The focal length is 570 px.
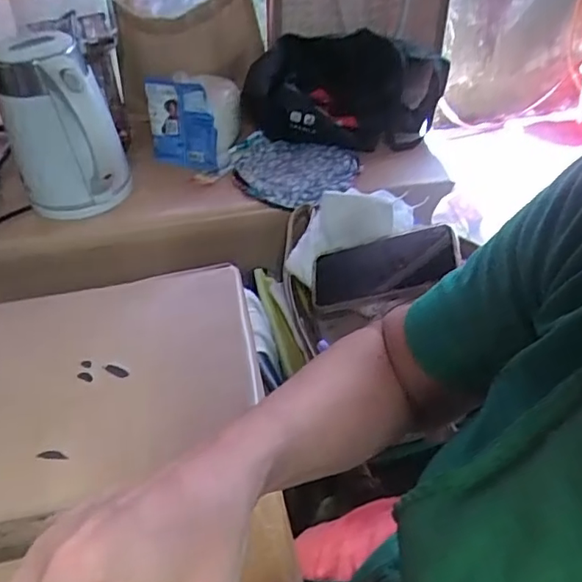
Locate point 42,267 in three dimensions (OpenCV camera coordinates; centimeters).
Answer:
(-35.1, -3.4, 80.8)

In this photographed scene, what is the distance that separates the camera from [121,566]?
0.209 m

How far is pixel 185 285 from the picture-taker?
26.92 inches

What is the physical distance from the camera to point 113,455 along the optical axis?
50.4 cm

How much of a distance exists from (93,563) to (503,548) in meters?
0.165

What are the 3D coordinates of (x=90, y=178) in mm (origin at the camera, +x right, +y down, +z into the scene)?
(-275, -155, 783)

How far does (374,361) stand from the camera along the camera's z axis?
38.8cm

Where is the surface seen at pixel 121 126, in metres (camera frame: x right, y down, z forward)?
(-0.287, -0.279, 0.970)

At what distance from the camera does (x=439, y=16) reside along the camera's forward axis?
90.9cm

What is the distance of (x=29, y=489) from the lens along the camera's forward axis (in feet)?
1.589

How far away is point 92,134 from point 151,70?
1.132ft

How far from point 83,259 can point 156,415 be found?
36.3cm

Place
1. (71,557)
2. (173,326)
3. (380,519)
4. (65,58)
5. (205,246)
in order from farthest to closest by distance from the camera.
1. (205,246)
2. (65,58)
3. (173,326)
4. (380,519)
5. (71,557)

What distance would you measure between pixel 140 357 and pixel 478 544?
41.8cm

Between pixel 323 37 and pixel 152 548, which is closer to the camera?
pixel 152 548

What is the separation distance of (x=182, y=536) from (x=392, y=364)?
21.1cm

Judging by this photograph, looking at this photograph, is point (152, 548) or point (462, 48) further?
point (462, 48)

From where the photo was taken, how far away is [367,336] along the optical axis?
417 mm

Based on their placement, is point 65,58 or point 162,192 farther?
point 162,192

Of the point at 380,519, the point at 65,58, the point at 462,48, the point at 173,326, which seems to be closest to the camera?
the point at 380,519

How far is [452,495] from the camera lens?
27.5cm

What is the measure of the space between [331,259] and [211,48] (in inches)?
21.22

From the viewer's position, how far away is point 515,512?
24.2 cm
